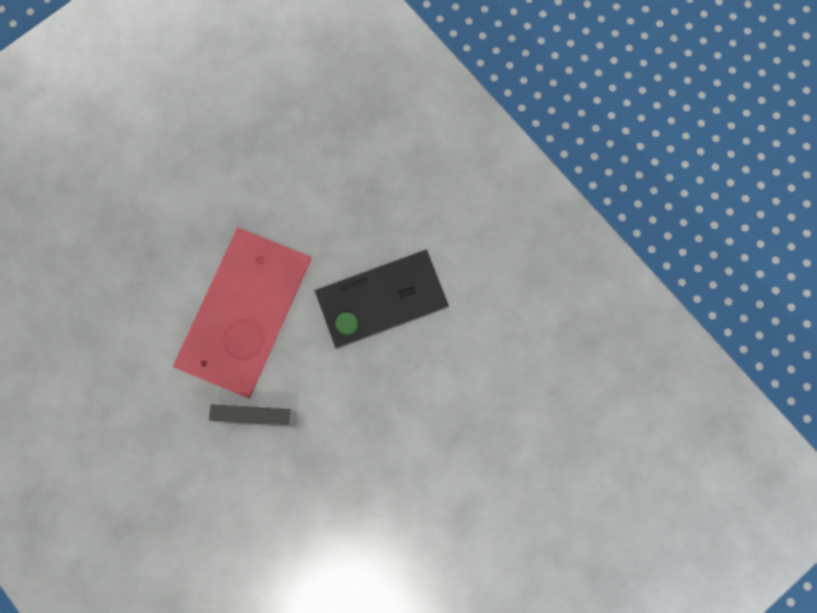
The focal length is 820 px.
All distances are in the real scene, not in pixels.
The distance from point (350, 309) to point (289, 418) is 13.4 cm.
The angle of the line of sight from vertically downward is 11°.
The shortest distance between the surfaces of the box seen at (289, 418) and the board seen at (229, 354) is 1.0 cm.
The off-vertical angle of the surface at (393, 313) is 90°.
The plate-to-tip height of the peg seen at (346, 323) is 1.2 cm.
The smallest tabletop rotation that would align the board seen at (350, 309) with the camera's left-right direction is 21°.
